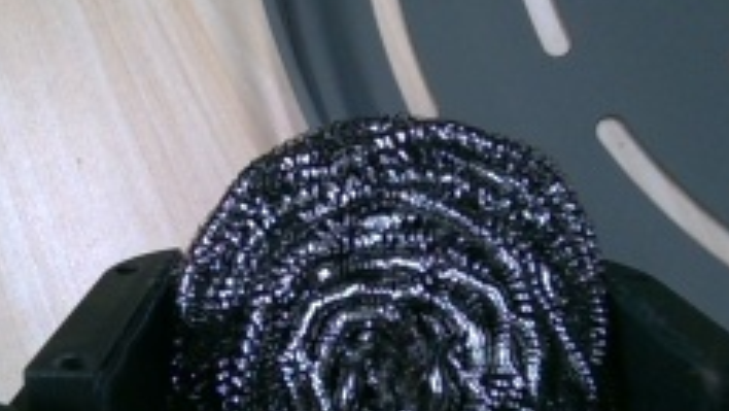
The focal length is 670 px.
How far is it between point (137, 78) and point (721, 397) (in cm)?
17.0

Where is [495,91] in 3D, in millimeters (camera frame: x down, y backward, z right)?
(-31, -188, 35)

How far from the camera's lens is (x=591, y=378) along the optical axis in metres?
0.072

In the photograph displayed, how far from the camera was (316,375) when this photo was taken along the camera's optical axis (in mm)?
67

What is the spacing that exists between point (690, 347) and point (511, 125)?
4.86 inches

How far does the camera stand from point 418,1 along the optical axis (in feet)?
0.630

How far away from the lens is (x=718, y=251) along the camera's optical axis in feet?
0.587

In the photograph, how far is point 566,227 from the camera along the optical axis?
0.073 metres

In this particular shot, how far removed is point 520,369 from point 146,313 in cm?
4.0

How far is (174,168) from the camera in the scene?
187 mm

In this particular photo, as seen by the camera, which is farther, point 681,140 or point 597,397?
point 681,140

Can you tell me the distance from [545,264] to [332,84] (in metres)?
0.126

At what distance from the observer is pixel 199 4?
7.66 inches

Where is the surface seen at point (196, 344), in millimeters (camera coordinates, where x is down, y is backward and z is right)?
(15, -71, -18)

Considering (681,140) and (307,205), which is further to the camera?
(681,140)

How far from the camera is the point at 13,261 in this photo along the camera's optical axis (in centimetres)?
18.3

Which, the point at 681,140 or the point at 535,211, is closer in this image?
the point at 535,211

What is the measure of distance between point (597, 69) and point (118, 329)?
0.157 metres

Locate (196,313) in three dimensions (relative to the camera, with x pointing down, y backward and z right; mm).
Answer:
(12, -71, -18)

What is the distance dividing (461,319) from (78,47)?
0.549 feet

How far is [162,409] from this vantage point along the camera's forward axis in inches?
2.99
